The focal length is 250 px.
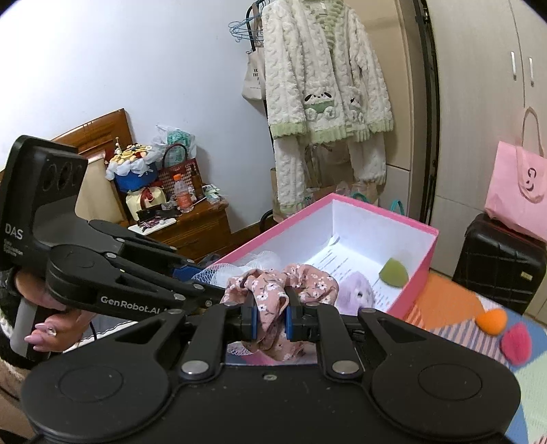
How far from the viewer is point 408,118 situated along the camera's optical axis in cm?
92.2

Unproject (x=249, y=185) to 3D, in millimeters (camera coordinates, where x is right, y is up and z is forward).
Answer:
(-121, 324, 1564)

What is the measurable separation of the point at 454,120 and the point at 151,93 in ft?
4.496

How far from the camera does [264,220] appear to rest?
67.20 inches

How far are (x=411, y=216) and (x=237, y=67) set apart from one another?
4.109 ft

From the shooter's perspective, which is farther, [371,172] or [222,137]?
[222,137]

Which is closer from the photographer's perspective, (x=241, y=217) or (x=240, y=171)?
(x=240, y=171)

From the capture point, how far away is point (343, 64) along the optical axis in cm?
79.5

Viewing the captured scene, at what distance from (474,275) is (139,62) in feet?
5.685

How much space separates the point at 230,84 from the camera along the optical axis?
48.62 inches

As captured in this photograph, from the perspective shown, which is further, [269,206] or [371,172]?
[269,206]

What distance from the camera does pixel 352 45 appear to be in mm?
770

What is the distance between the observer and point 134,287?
115 millimetres

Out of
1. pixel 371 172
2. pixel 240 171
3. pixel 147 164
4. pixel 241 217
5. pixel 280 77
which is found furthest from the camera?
pixel 241 217

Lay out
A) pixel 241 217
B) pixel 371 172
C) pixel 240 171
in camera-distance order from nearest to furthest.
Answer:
pixel 371 172
pixel 240 171
pixel 241 217

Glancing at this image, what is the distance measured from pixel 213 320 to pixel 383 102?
3.593 ft

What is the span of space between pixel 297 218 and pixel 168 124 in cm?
111.4

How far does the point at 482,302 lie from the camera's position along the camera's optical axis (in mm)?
297

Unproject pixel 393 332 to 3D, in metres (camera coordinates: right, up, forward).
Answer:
(0.043, -0.033, 0.076)

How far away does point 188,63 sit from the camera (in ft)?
3.496

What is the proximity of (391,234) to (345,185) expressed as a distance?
2.830 ft

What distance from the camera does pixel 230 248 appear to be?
1251 mm

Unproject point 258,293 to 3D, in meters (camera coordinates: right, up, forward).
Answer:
(-0.005, -0.027, 0.122)
